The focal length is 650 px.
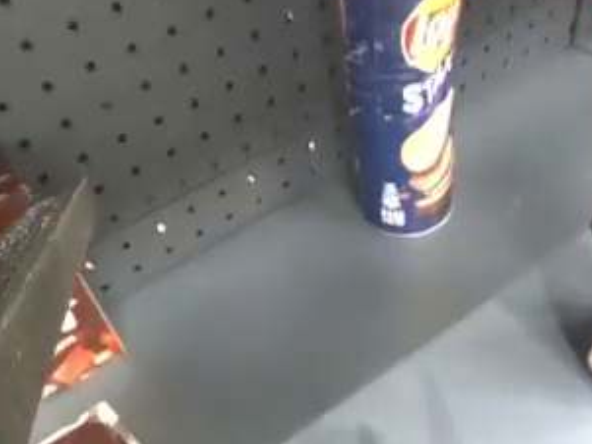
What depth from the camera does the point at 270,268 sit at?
1.475 ft

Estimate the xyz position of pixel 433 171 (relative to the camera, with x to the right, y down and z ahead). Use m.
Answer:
(0.087, -0.031, 0.411)

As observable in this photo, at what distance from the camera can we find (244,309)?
42.8cm

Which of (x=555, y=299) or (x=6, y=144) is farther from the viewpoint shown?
(x=555, y=299)

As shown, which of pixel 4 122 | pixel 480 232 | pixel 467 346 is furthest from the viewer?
pixel 480 232

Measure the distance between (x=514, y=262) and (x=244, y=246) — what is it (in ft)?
0.608

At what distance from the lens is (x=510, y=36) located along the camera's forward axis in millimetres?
522

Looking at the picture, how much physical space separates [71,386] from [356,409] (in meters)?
0.179

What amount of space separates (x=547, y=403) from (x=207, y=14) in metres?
0.292

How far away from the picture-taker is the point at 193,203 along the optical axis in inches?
17.29

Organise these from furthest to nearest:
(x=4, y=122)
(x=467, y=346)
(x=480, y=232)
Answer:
(x=480, y=232)
(x=467, y=346)
(x=4, y=122)

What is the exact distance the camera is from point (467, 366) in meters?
0.379

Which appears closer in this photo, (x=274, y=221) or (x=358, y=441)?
(x=358, y=441)

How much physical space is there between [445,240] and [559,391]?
129mm

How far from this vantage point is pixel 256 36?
1.301 ft

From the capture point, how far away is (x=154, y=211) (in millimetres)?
425

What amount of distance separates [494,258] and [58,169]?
282mm

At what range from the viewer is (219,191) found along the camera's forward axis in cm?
44.6

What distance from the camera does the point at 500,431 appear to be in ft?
1.145

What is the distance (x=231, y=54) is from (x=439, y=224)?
0.186 meters

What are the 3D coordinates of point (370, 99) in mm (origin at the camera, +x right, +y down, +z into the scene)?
(43, -70, 374)

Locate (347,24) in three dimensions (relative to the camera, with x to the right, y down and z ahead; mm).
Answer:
(28, -106, 353)
